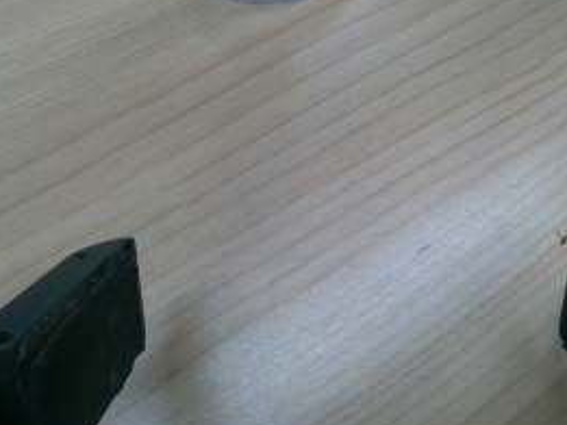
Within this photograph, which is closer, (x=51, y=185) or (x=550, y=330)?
(x=550, y=330)

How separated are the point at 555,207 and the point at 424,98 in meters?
0.046

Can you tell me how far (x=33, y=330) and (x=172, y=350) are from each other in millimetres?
49

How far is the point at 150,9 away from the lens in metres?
0.160

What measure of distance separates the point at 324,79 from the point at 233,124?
0.031 metres

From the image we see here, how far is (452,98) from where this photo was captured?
0.441 ft

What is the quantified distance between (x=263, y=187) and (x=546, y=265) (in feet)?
0.238

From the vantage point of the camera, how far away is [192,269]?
117 millimetres

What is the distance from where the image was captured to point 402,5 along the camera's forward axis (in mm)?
153

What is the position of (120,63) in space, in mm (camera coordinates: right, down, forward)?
(-51, -46, 150)

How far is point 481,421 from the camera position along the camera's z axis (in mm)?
95

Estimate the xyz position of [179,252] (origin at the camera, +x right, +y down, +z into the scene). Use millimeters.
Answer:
(-26, 10, 119)

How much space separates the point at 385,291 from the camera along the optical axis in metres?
0.110

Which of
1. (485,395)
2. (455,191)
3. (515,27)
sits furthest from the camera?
(515,27)

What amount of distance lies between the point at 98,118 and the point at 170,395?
0.083 m

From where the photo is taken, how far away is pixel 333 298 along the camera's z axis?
11.0 cm

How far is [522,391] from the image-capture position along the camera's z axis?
0.097 m

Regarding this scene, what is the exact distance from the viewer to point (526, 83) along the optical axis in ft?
0.443

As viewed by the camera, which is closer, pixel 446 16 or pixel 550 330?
pixel 550 330

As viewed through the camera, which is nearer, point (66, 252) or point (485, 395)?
point (485, 395)

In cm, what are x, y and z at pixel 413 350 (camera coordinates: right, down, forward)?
(2.9, 3.1, 10.3)

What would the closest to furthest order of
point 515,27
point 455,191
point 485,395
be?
point 485,395 → point 455,191 → point 515,27

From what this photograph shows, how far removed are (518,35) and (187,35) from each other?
10.3cm
